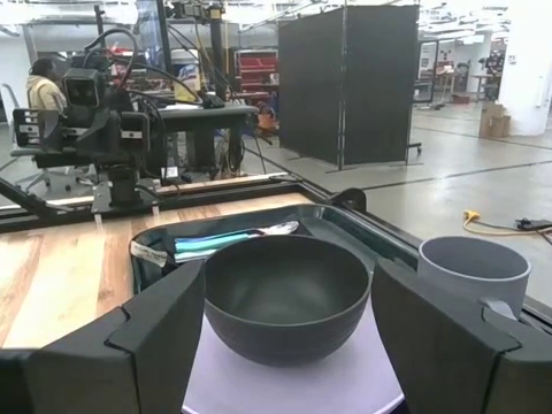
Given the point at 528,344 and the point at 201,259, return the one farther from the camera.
The point at 201,259 sits farther back.
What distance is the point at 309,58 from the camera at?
Estimated at 4.68 m.
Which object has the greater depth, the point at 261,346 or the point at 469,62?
The point at 469,62, I'd say.
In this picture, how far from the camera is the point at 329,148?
Estimated at 4.77 m.
